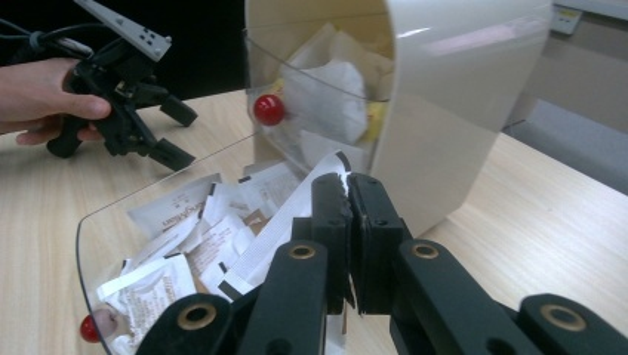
Question: Let me know the depth of the spot at pixel <622, 110>. Give it in inches. Leave out the unit.
Answer: 43.8

Question: Let me know the depth of the spot at pixel <467, 232>. Give it in inches. Leave out the unit.
Answer: 12.0

Question: Let me know the depth of the spot at pixel <437, 148>. Give it in inches. Leave out the unit.
Answer: 7.6

Question: Let me know the depth of the spot at pixel <456, 96>. Give it in inches. Leave out the unit.
Answer: 6.7

Question: Let me know the depth of the spot at pixel <135, 259>. Give it in inches. Leave out the unit.
Answer: 8.6

Question: Let me know the depth of the spot at pixel <508, 80>. Give it in inches. Leave out the unit.
Answer: 7.9

